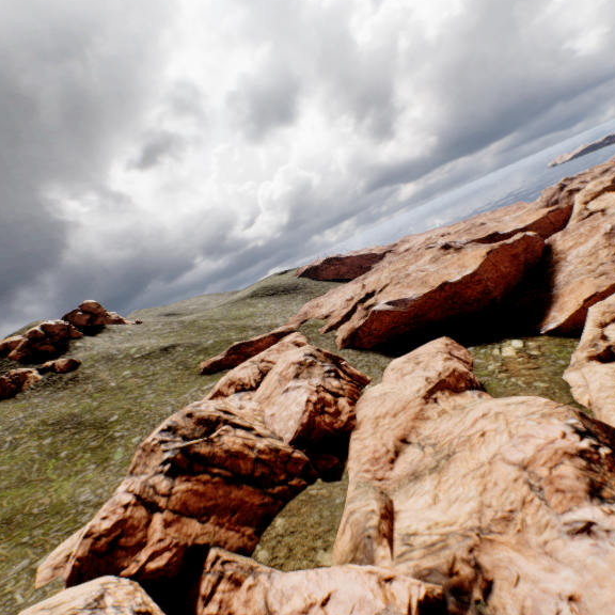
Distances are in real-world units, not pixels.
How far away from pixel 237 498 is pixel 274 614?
26.0ft

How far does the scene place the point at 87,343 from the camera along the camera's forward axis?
65.4 metres

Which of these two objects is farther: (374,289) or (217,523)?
(374,289)

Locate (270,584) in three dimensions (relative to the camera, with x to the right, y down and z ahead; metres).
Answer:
(-2.13, 15.97, 19.54)

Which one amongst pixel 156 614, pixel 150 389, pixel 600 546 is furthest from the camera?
pixel 150 389

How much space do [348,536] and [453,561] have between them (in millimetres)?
6207

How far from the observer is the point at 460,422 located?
1038 inches

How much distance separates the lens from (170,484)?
24023mm

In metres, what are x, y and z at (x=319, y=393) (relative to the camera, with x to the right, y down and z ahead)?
(1.20, 8.64, 34.03)

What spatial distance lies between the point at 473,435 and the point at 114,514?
24.9m

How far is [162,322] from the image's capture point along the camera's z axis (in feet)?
260

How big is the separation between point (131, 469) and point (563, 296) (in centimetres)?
5292

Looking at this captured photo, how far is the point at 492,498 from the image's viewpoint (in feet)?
64.8

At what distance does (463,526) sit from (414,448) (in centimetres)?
823

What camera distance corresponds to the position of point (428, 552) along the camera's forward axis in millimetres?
18226

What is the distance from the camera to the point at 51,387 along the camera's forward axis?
53.4 meters

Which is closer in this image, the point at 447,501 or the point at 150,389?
the point at 447,501

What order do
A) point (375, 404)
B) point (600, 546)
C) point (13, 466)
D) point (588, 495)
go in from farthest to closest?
point (13, 466) → point (375, 404) → point (588, 495) → point (600, 546)

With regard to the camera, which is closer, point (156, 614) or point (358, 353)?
point (156, 614)

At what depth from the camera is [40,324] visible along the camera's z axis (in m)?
67.9

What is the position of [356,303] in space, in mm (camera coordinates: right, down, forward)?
(8622, -533, 61003)

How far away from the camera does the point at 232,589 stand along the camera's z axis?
19.5m

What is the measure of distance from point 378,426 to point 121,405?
34602mm
